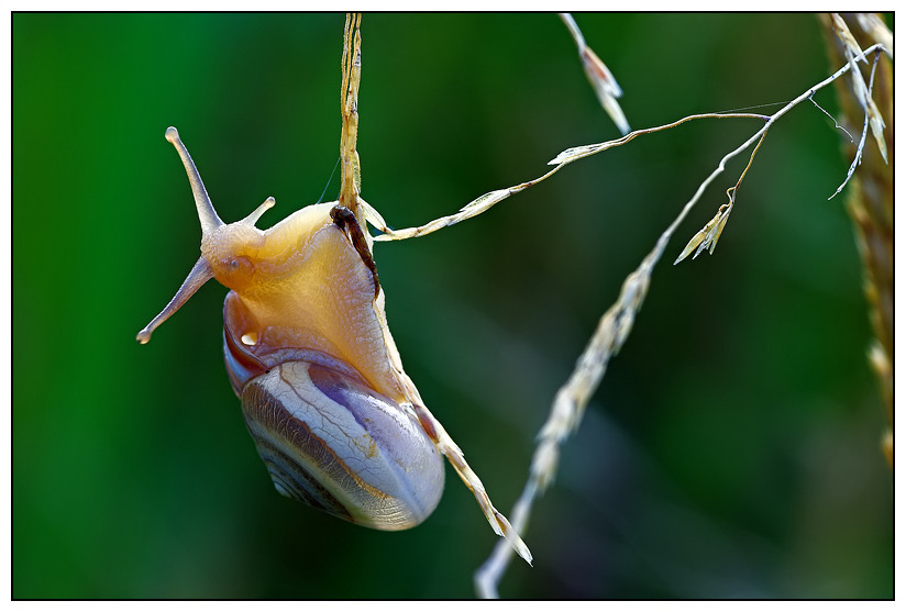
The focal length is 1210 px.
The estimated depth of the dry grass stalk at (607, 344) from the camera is 0.10 metres.
